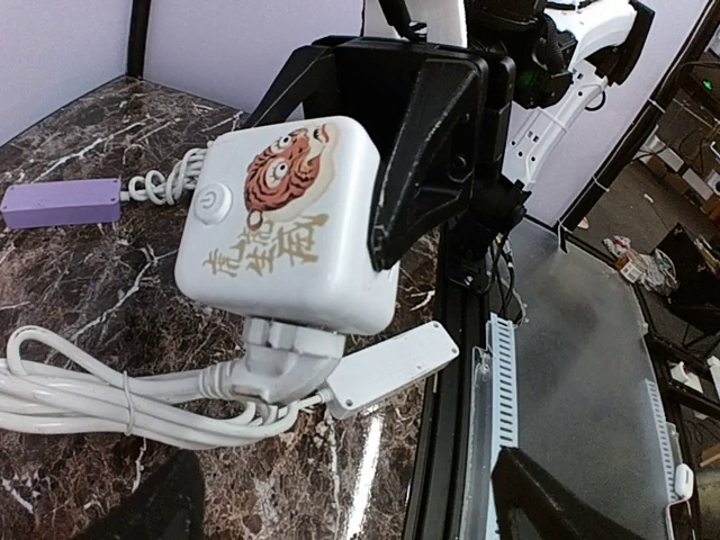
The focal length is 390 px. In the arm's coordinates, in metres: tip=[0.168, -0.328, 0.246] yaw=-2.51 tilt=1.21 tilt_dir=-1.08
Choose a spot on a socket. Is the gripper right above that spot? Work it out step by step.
Socket: pixel (287, 231)
Spot straight below the gripper: (258, 534)
Offset right in the image ~ -0.031 m, ignoring height (the point only appears right of the landing spot because of the viewpoint)
Offset up in the image ~ 0.051 m
Image right, in the arm's axes = (cos(yaw), sin(yaw)) = (cos(-2.51), sin(-2.51)) = (-0.807, -0.590)
Image up, in the arm's axes = (-sin(yaw), cos(yaw)) = (0.590, -0.807)
Move = offset right * image right + offset up * image up = -0.031 * (-0.807, -0.590) + 0.051 * (0.590, -0.807) = (0.055, -0.023) m
Goal = tip + move = (0.168, -0.328) + (0.055, -0.023) = (0.223, -0.351) m
Length of the move = sqrt(0.055**2 + (-0.023)**2) = 0.060 m
Lined up (within 0.02 m)? 0.060 >= 0.02, so no
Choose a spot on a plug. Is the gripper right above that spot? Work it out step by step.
Plug: pixel (287, 358)
Spot straight below the gripper: (258, 534)
Offset right in the image ~ -0.021 m, ignoring height (the point only appears right of the landing spot because of the viewpoint)
Offset up in the image ~ 0.035 m
Image right, in the arm's axes = (cos(yaw), sin(yaw)) = (cos(-2.51), sin(-2.51)) = (-0.807, -0.590)
Image up, in the arm's axes = (-sin(yaw), cos(yaw)) = (0.590, -0.807)
Move = offset right * image right + offset up * image up = -0.021 * (-0.807, -0.590) + 0.035 * (0.590, -0.807) = (0.038, -0.016) m
Goal = tip + move = (0.168, -0.328) + (0.038, -0.016) = (0.206, -0.344) m
Length of the move = sqrt(0.038**2 + (-0.016)**2) = 0.041 m
Lined up (within 0.02 m)? 0.041 >= 0.02, so no
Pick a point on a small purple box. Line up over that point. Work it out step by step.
Small purple box: pixel (59, 205)
Spot straight below the gripper: (258, 534)
Offset right in the image ~ -0.289 m
Offset up in the image ~ 0.277 m
Image right, in the arm's axes = (cos(yaw), sin(yaw)) = (cos(-2.51), sin(-2.51)) = (-0.807, -0.590)
Image up, in the arm's axes = (-sin(yaw), cos(yaw)) = (0.590, -0.807)
Move = offset right * image right + offset up * image up = -0.289 * (-0.807, -0.590) + 0.277 * (0.590, -0.807) = (0.397, -0.053) m
Goal = tip + move = (0.168, -0.328) + (0.397, -0.053) = (0.565, -0.381) m
Length of the move = sqrt(0.397**2 + (-0.053)**2) = 0.401 m
Lined up to begin with (within 0.02 m)? 0.401 >= 0.02, so no
